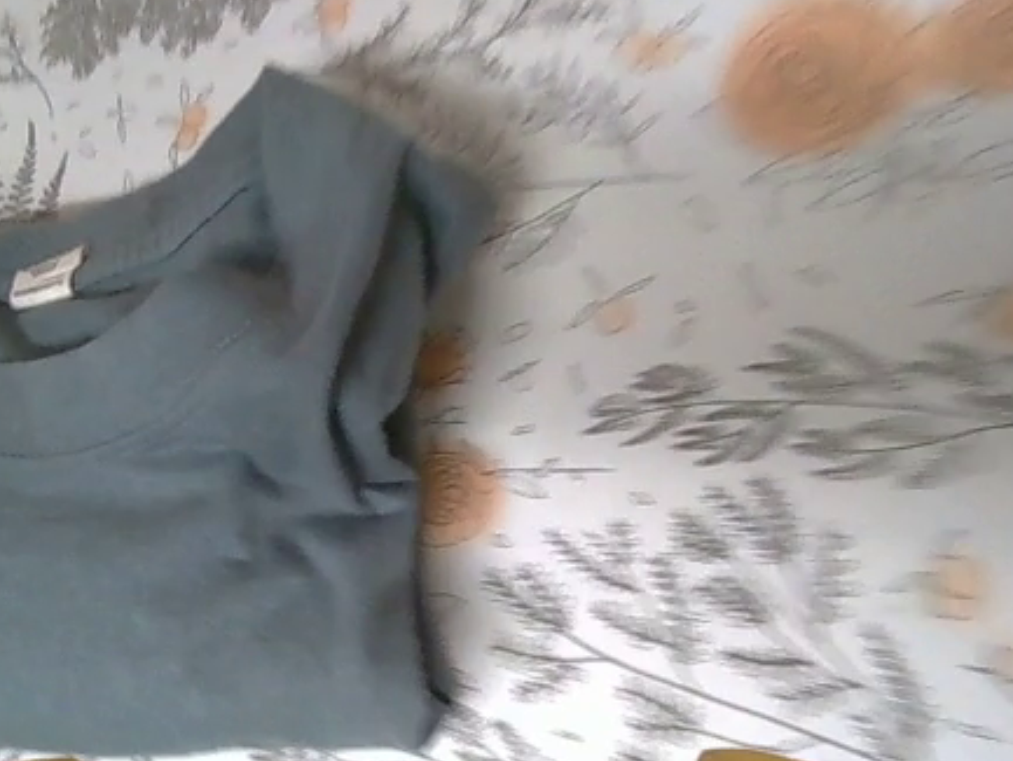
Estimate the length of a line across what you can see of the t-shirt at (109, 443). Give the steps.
True size ≈ 16.4 cm
Edge pixels: (109, 200), (109, 752)
Apparent size = 752 - 200 = 552 px
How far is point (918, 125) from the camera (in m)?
0.215
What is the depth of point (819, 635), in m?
0.202
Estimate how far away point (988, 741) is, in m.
0.185
